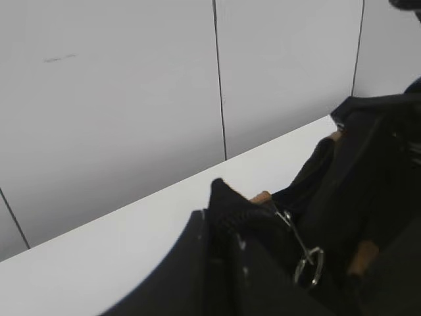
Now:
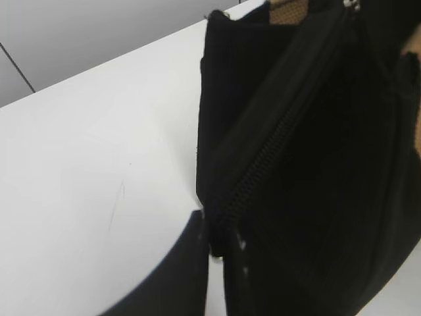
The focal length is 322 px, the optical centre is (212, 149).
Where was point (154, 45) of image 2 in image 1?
[146, 200]
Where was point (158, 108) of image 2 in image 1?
[146, 265]
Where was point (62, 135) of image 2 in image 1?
[50, 296]
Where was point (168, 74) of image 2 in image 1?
[158, 230]
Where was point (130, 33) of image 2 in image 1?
[125, 188]
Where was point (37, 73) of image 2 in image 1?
[33, 227]
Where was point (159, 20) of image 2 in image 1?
[152, 176]
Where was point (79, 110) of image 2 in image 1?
[70, 269]
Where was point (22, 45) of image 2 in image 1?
[26, 203]
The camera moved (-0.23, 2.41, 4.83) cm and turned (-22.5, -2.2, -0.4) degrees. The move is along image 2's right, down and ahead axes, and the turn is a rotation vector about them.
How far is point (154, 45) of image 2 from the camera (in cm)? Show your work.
Same point in image 1: (146, 200)
Lens distortion: small
With the camera's turn undone = (146, 200) rotated by (22.5, 2.2, 0.4) degrees = (158, 71)
Disparity in y = 71 − 45 = 26 px
Pixels from centre = 71 − 149 = -78 px
Depth = (focal length × move down − pixels from centre × move ahead) ÷ disparity = (322 × 2.41 − (-78) × 4.83) ÷ 26 = (776.02 − (-376.74)) ÷ 26 = 1152.76 ÷ 26 = 44.3 cm
